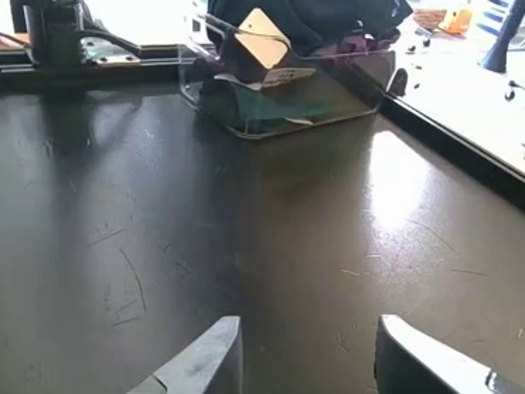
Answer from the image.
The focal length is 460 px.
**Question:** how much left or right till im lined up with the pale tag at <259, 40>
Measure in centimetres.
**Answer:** Left 2.0 centimeters

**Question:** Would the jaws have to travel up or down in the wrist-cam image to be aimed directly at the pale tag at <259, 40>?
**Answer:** Up

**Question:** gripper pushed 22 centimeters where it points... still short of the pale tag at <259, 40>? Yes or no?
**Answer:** Yes

